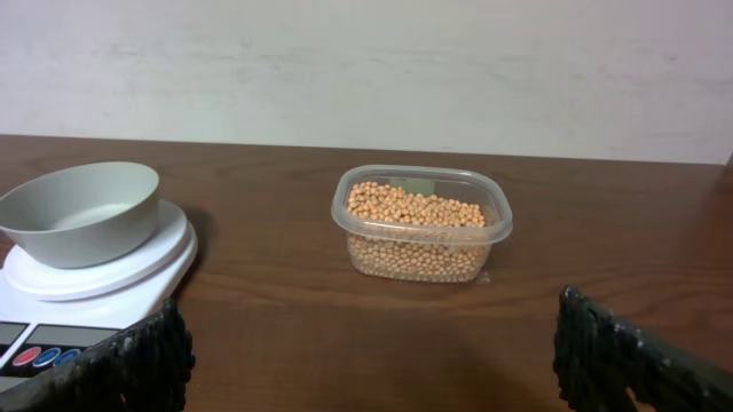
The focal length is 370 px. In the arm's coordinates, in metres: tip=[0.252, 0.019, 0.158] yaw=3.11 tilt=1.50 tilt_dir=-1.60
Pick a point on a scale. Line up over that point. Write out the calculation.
Scale: pixel (67, 307)
Where the gripper would land: below the picture
Gap right in the picture ~ -0.232 m
Gap up in the picture ~ 0.145 m
Picture right, in the arm's axes = (cos(yaw), sin(yaw)) = (cos(3.11), sin(3.11)) = (-1.000, 0.032)
Picture up, in the arm's axes = (-sin(yaw), cos(yaw)) = (-0.032, -1.000)
Move = gap right * picture right + gap up * picture up = -0.232 * (-1.000, 0.032) + 0.145 * (-0.032, -1.000) = (0.227, -0.152) m
Target = tip + move = (0.252, 0.019) + (0.227, -0.152) = (0.479, -0.133) m
Length of the move = sqrt(0.227**2 + (-0.152)**2) = 0.273 m
Lined up to begin with (within 0.02 m)? 0.273 >= 0.02, so no
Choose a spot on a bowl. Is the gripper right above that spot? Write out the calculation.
Bowl: pixel (80, 213)
Where the gripper would land: below the picture
Gap right in the picture ~ -0.277 m
Gap up in the picture ~ 0.241 m
Picture right, in the arm's axes = (cos(yaw), sin(yaw)) = (cos(3.11), sin(3.11)) = (-1.000, 0.032)
Picture up, in the arm's axes = (-sin(yaw), cos(yaw)) = (-0.032, -1.000)
Move = gap right * picture right + gap up * picture up = -0.277 * (-1.000, 0.032) + 0.241 * (-0.032, -1.000) = (0.269, -0.250) m
Target = tip + move = (0.252, 0.019) + (0.269, -0.250) = (0.521, -0.231) m
Length of the move = sqrt(0.269**2 + (-0.250)**2) = 0.367 m
Lined up (within 0.02 m)? 0.367 >= 0.02, so no
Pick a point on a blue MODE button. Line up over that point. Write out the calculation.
Blue MODE button: pixel (49, 355)
Where the gripper would land: below the picture
Gap right in the picture ~ -0.217 m
Gap up in the picture ~ 0.105 m
Picture right, in the arm's axes = (cos(yaw), sin(yaw)) = (cos(3.11), sin(3.11)) = (-1.000, 0.032)
Picture up, in the arm's axes = (-sin(yaw), cos(yaw)) = (-0.032, -1.000)
Move = gap right * picture right + gap up * picture up = -0.217 * (-1.000, 0.032) + 0.105 * (-0.032, -1.000) = (0.214, -0.112) m
Target = tip + move = (0.252, 0.019) + (0.214, -0.112) = (0.466, -0.093) m
Length of the move = sqrt(0.214**2 + (-0.112)**2) = 0.242 m
Lined up to begin with (within 0.02 m)? 0.242 >= 0.02, so no
